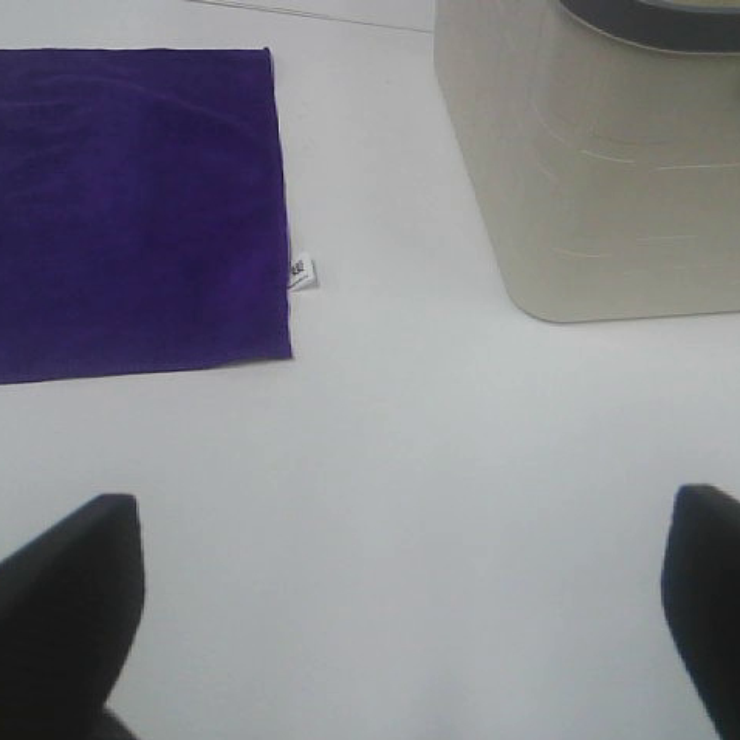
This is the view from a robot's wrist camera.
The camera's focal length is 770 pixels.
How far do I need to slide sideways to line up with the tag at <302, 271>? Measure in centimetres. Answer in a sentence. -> I need to move sideways to line up with the tag at <302, 271>, and the move is 5.3 centimetres to the left.
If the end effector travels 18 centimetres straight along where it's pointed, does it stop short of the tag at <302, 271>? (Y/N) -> Y.
